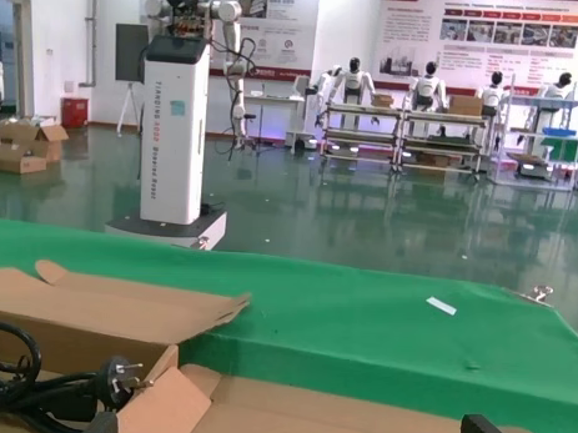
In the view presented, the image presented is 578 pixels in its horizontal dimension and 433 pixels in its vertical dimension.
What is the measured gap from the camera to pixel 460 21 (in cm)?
607.3

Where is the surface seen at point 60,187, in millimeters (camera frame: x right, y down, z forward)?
(-2001, -252, 4145)

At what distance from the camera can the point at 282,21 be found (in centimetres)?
623.4

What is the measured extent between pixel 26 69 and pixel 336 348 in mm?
6712

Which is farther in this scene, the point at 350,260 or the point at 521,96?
the point at 521,96

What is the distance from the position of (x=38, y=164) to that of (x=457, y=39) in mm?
5033

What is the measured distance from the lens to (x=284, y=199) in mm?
4352

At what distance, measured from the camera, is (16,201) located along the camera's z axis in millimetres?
3647

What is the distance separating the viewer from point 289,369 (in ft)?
1.621

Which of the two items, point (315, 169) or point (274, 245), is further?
point (315, 169)

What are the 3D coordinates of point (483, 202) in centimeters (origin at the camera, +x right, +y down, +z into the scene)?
(185.3, -13.0, 480.9)

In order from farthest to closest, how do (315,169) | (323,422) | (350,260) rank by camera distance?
(315,169) > (350,260) > (323,422)

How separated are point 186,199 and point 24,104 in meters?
4.659

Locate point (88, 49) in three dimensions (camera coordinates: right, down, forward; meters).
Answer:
(-2.859, -2.384, 6.769)

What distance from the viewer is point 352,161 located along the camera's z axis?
6152mm

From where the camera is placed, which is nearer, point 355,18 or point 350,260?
point 350,260

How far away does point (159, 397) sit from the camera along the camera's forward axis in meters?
0.360

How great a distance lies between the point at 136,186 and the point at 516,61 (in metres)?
4.773

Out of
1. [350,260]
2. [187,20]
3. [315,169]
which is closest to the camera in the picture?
[187,20]

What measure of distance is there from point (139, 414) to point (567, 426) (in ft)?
1.252

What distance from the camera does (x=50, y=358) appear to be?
44.8 centimetres

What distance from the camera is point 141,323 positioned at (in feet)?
1.618

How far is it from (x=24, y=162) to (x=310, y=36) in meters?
3.745
